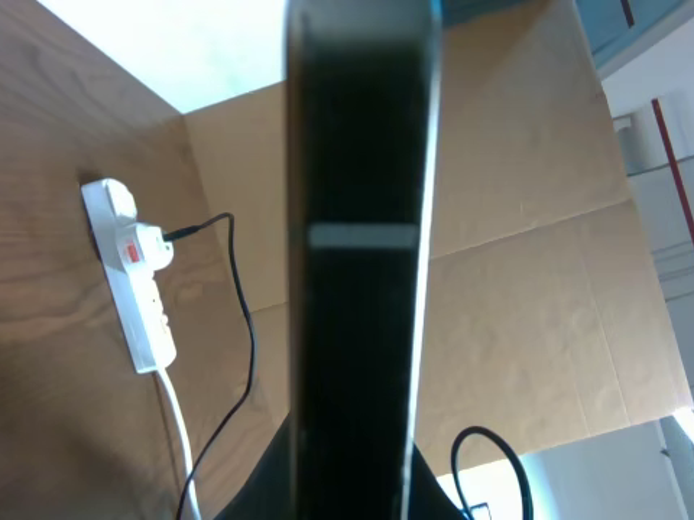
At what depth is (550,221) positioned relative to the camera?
0.88 metres

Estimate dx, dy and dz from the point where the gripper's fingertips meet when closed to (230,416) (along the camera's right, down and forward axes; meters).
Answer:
(-0.171, 0.199, 0.599)

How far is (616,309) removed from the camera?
2.869 ft

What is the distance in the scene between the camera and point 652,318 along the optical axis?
0.87 metres

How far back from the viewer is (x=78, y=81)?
54.0 cm

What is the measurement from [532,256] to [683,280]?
101.09 inches

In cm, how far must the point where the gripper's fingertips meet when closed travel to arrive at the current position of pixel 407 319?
5.3

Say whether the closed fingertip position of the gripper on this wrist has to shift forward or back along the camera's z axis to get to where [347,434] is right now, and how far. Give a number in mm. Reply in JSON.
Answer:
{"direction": "back", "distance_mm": 41}

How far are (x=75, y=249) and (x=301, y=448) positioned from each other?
0.46 meters

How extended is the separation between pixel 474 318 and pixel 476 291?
0.05m

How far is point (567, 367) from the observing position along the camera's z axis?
2.918 feet

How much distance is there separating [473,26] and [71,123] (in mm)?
720

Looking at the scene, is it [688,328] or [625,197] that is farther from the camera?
[688,328]

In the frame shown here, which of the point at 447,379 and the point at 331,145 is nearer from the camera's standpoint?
the point at 331,145

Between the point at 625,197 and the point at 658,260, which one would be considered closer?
the point at 625,197

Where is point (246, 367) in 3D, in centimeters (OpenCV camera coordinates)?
(-18.4, 19.7, 85.9)

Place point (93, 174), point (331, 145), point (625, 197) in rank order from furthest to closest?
point (625, 197)
point (93, 174)
point (331, 145)

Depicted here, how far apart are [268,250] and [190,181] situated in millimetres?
194

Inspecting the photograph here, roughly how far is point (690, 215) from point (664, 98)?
0.71m

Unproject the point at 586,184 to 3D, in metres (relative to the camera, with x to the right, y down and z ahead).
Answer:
(0.444, -0.141, 0.871)

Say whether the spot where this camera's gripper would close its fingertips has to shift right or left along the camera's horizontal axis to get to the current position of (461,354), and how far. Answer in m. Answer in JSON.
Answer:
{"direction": "right", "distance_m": 0.224}

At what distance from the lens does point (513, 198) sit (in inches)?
34.92

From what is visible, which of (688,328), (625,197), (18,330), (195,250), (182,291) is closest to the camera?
(18,330)

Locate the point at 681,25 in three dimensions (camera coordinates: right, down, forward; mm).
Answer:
(1482, -1040, 2065)

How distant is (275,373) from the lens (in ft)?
3.03

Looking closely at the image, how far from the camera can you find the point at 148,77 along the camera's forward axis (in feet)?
2.44

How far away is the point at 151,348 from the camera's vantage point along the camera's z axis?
1.589 ft
